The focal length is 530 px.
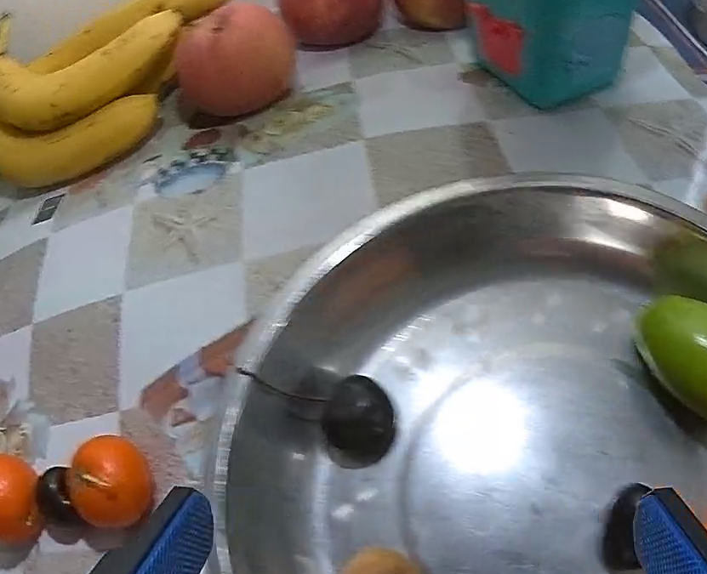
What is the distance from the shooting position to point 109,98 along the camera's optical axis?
11.79 inches

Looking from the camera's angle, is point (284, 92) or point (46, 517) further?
point (284, 92)

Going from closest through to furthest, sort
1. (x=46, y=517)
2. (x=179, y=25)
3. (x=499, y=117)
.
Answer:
(x=46, y=517), (x=499, y=117), (x=179, y=25)

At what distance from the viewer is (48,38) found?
364 millimetres

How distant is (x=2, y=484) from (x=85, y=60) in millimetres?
252

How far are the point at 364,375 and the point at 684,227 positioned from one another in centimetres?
14.0

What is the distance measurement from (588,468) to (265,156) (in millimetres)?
226

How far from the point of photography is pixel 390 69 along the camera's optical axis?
0.311m

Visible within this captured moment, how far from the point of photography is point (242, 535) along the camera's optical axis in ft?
0.510

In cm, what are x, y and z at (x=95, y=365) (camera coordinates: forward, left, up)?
(23.6, 12.9, -3.5)

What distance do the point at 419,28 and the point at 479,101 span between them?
0.102 metres

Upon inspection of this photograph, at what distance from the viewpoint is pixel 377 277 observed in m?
0.204

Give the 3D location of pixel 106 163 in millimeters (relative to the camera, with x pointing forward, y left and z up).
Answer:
(324, 170, 87)

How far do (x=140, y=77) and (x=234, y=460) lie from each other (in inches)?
10.22

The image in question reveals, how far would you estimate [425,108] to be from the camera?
0.928 feet

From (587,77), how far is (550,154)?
0.058 m

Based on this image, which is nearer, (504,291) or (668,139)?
(504,291)

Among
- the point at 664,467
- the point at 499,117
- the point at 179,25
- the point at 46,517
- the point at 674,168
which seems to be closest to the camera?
the point at 664,467

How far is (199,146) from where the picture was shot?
11.96 inches

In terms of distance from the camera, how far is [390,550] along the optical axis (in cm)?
15.4

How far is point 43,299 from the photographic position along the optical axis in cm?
26.7

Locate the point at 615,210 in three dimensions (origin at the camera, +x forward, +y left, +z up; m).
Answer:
(0.191, -0.104, 0.033)

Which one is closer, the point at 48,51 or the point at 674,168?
the point at 674,168
